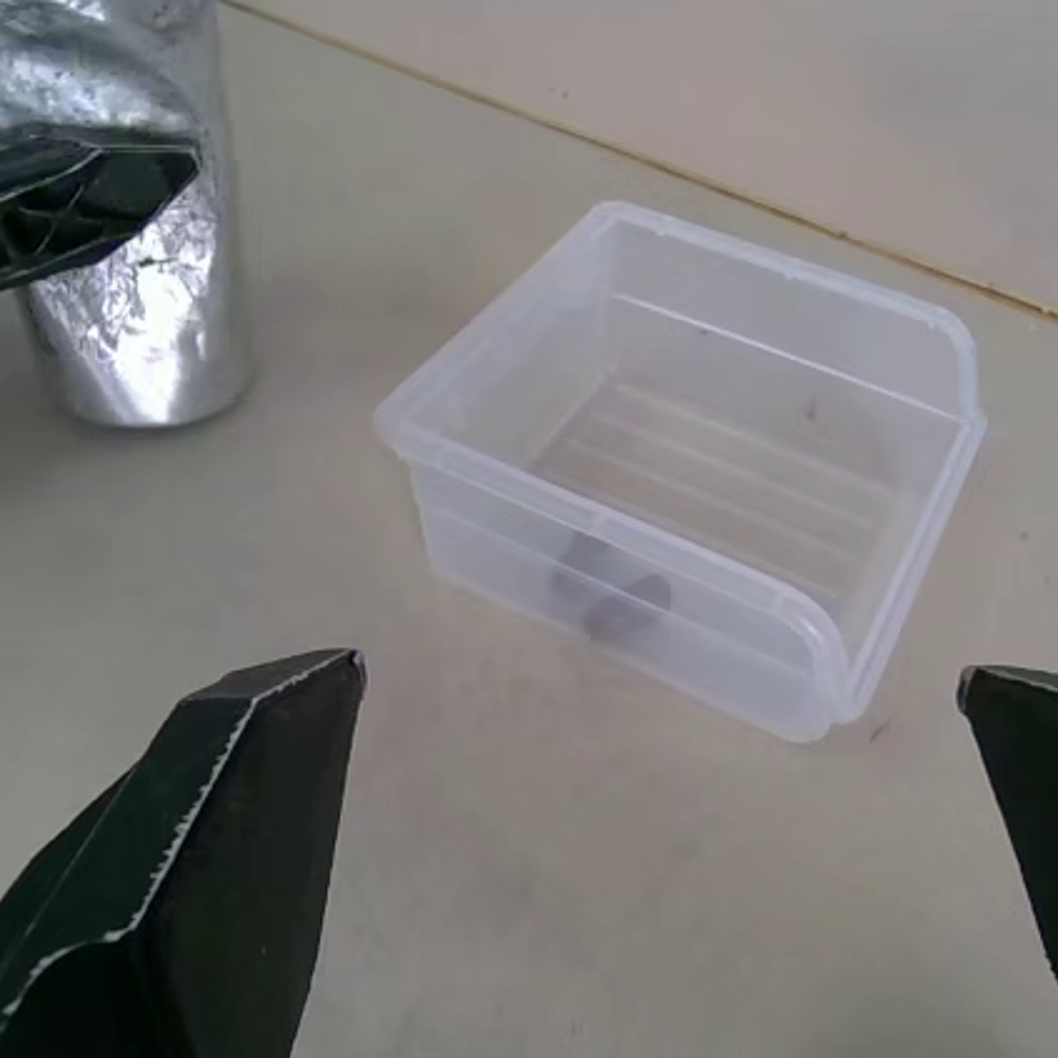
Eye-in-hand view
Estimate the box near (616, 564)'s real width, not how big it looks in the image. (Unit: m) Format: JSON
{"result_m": 0.117}
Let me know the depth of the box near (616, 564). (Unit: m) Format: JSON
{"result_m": 0.199}
